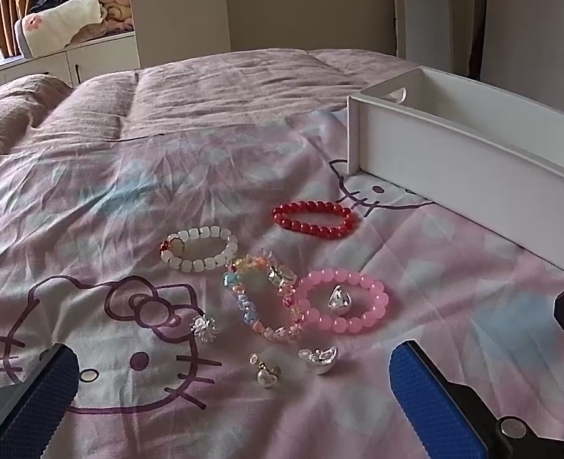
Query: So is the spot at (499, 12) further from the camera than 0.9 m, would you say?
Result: yep
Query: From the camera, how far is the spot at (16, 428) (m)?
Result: 0.061
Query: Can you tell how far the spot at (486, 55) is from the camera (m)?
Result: 1.767
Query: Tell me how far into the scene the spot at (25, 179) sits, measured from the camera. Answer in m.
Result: 0.399
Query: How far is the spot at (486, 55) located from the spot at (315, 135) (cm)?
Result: 186.0
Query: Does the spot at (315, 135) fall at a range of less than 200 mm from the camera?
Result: nope
